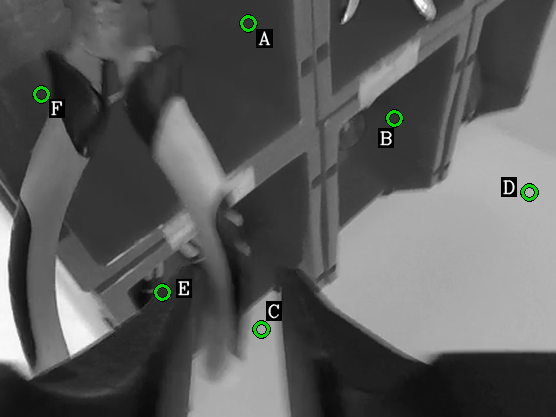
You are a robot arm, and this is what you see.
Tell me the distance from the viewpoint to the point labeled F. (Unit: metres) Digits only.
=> 0.199
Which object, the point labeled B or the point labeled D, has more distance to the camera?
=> point labeled D
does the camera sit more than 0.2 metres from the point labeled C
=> yes
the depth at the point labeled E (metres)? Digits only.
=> 0.119
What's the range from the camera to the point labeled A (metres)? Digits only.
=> 0.199
